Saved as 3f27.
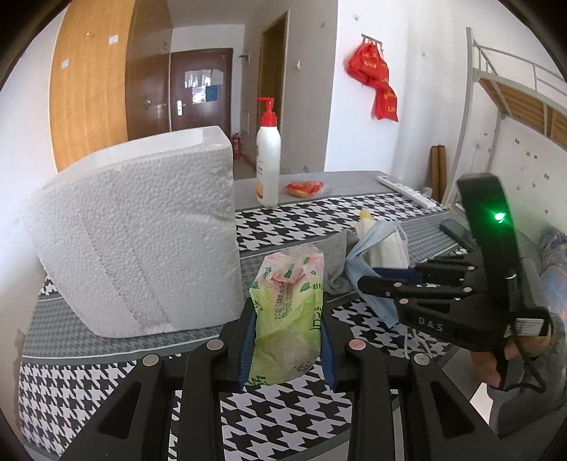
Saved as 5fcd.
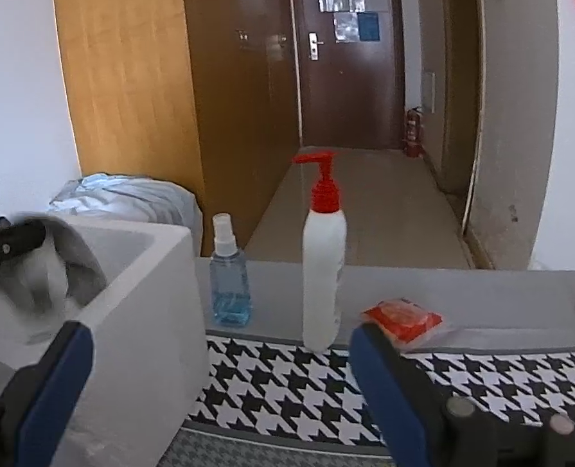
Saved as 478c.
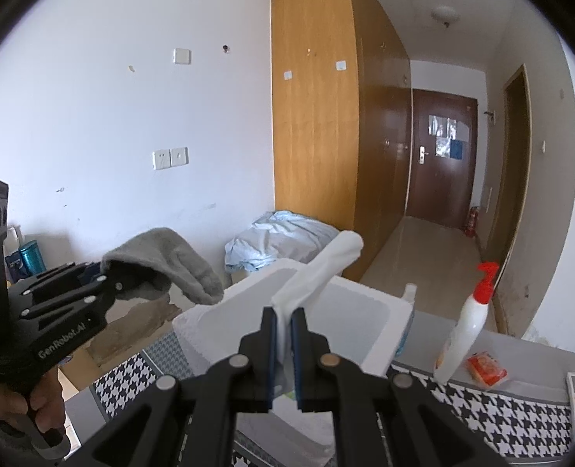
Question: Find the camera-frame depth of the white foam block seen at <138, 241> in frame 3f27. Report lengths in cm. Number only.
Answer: 11.9

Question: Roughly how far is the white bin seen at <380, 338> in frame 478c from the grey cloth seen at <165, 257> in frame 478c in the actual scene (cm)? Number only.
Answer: 18.2

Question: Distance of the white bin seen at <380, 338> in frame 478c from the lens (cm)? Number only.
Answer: 17.8

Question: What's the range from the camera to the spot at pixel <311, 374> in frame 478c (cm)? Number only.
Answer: 6.9

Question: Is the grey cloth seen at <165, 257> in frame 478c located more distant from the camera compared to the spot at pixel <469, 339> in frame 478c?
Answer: Nope

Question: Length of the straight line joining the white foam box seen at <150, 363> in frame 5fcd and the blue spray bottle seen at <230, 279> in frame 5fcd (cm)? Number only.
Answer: 17.2

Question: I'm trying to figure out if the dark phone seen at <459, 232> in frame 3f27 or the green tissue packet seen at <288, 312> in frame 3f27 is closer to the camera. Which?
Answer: green tissue packet

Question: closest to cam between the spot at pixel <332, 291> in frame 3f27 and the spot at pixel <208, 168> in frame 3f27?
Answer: spot at pixel <208, 168> in frame 3f27

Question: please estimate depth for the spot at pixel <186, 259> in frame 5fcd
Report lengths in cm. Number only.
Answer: 29.1

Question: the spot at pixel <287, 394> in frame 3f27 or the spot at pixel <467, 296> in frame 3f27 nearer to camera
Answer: spot at pixel <467, 296> in frame 3f27

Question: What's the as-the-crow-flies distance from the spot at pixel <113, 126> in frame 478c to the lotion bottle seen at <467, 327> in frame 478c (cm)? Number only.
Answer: 118.5

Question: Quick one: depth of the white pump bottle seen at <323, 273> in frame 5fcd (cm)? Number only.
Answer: 35.5

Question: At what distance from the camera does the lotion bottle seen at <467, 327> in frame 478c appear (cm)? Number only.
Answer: 22.6

